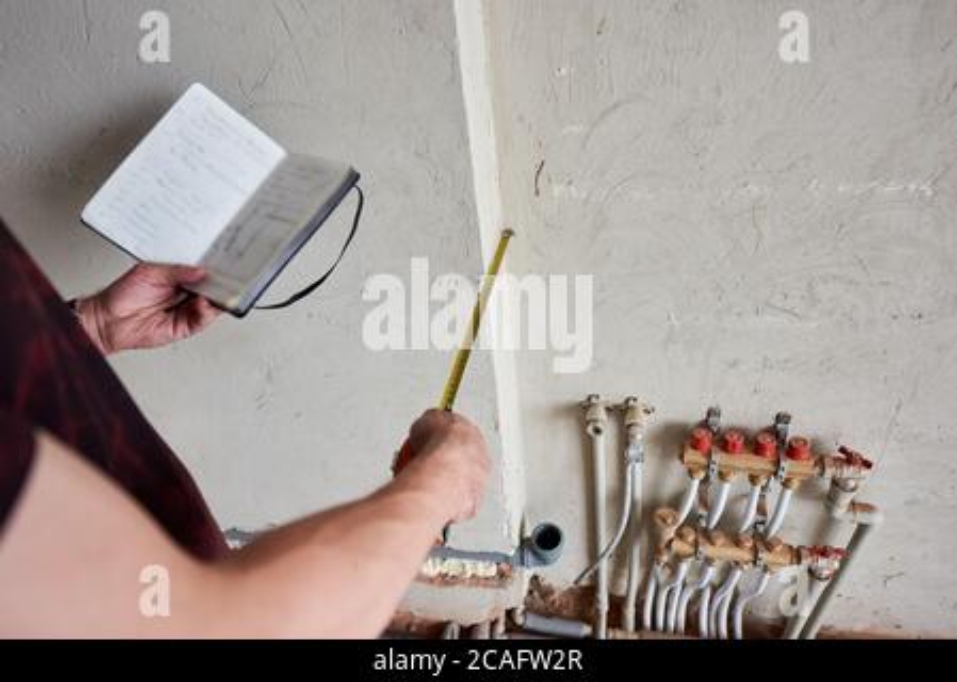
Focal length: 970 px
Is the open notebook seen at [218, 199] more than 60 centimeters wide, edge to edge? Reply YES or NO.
NO

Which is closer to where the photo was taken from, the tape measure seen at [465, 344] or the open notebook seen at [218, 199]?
the open notebook

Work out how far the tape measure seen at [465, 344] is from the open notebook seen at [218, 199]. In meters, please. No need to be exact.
about 0.37 meters

